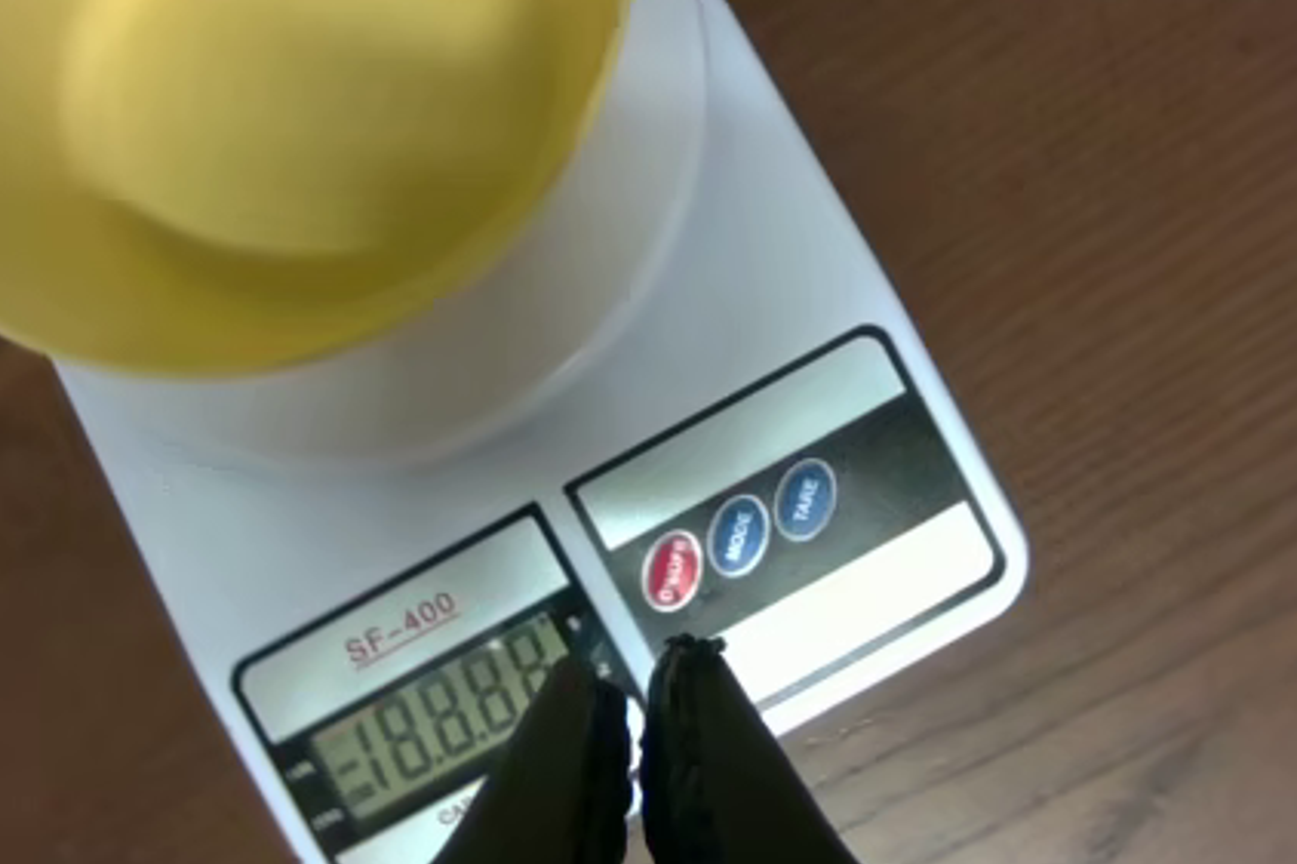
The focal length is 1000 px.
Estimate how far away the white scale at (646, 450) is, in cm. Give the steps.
Actual size: about 15.0 cm
Edge pixels: (171, 610), (856, 229)
Size in pixels = sqrt((856 - 171)^2 + (610 - 229)^2) = 784 px
Distance = focal length * actual size / size in pixels = 1000 * 15.0 / 784 = 19.1 cm
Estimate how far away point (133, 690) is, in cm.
21.0
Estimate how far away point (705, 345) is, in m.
0.191
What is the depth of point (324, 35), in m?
0.181
